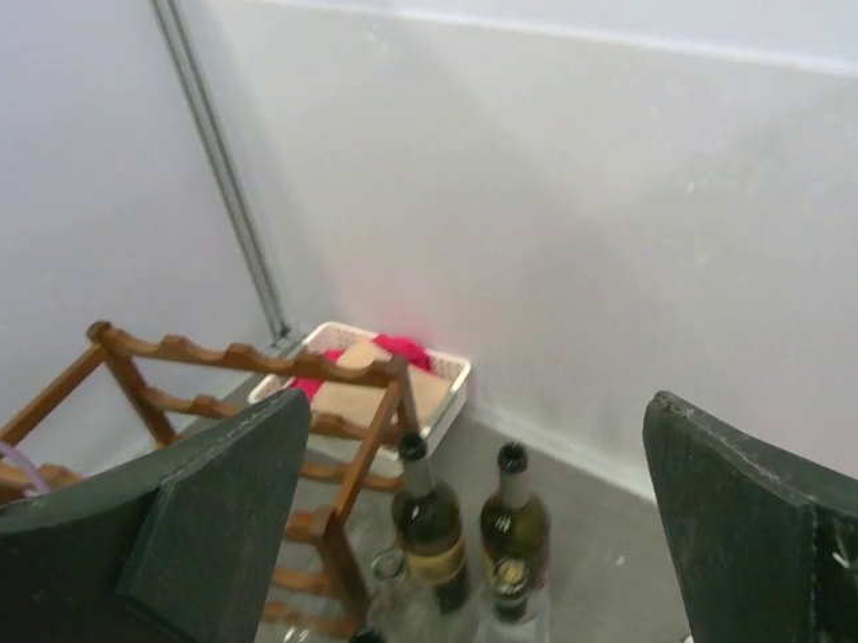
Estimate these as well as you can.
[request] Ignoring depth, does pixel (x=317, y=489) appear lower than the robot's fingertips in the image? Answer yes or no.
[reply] Yes
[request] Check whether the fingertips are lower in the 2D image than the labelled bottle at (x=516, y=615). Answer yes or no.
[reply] No
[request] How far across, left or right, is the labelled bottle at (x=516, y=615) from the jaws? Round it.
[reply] Right: 0.03 m
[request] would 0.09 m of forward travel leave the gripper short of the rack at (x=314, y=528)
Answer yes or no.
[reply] Yes
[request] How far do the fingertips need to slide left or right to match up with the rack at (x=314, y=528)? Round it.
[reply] Left: 0.15 m
